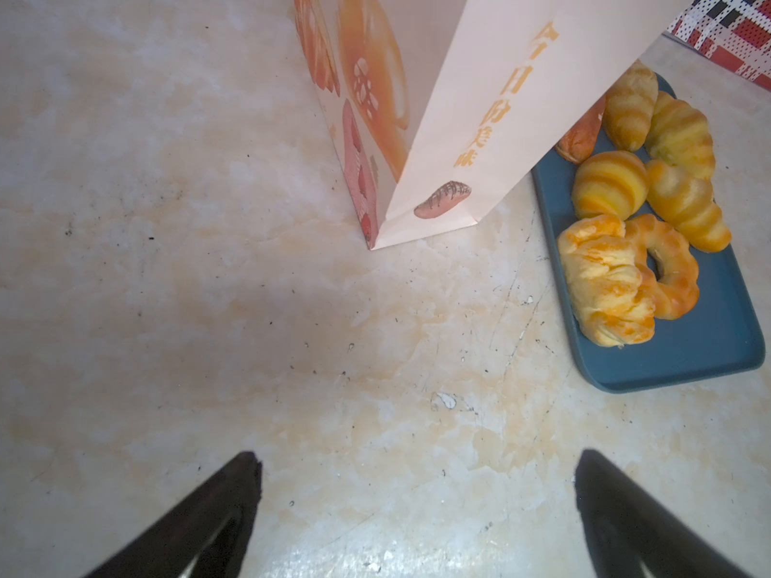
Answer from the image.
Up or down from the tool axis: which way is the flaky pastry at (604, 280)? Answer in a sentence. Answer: To aim directly at the flaky pastry at (604, 280), the end effector must shift, in its own frame, down.
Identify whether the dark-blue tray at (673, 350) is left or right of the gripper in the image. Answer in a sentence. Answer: To bring the tool in line with the dark-blue tray at (673, 350), nudge it right.
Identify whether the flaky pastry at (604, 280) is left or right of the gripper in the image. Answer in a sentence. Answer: To bring the tool in line with the flaky pastry at (604, 280), nudge it right.
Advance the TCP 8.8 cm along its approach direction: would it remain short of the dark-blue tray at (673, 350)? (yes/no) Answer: yes
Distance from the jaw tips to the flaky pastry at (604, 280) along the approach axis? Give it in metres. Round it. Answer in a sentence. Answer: Projected onto the approach axis, the distance from the fingertips to the flaky pastry at (604, 280) comes to 0.19 m.
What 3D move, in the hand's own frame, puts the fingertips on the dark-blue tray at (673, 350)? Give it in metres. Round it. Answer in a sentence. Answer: The TCP reaches the dark-blue tray at (673, 350) after a tool-frame translation of 0.27 m to the right, 0.12 m down and 0.21 m forward.
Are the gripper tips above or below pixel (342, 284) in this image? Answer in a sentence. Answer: The gripper tips appear below pixel (342, 284) in the image.
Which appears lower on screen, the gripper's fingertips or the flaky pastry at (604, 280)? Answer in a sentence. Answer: In the camera image, the gripper's fingertips appear lower than the flaky pastry at (604, 280).
